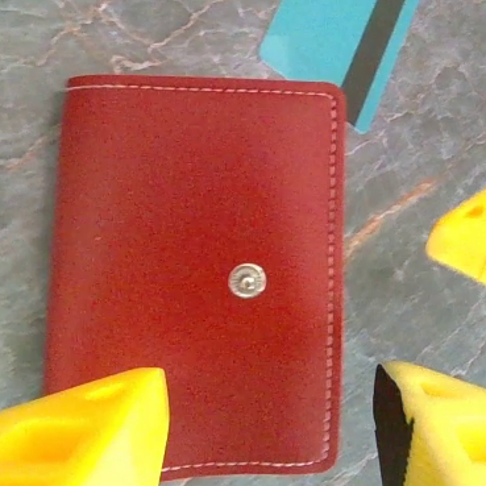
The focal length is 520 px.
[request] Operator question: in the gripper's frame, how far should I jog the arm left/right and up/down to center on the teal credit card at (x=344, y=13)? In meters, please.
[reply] right: 0.027 meters and up: 0.050 meters
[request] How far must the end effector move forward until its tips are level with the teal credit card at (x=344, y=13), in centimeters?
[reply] 13.3 centimeters
